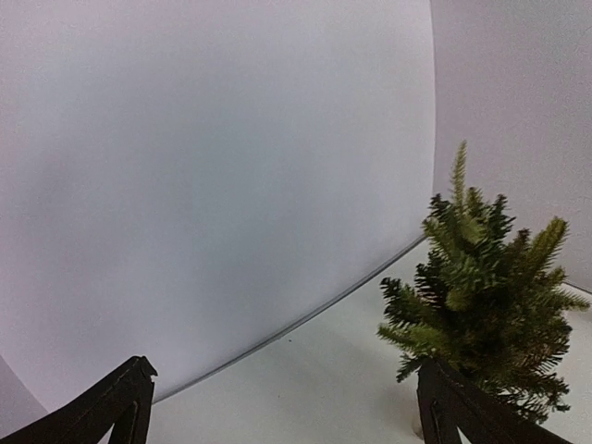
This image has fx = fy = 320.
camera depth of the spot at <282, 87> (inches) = 20
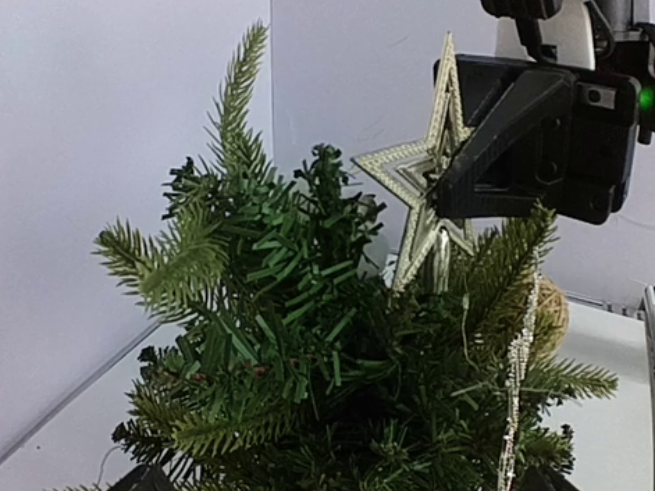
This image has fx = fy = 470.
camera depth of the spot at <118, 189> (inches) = 23
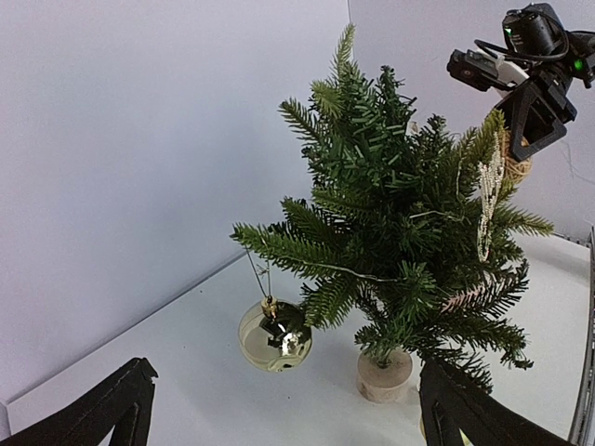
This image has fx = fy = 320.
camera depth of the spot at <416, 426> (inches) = 13
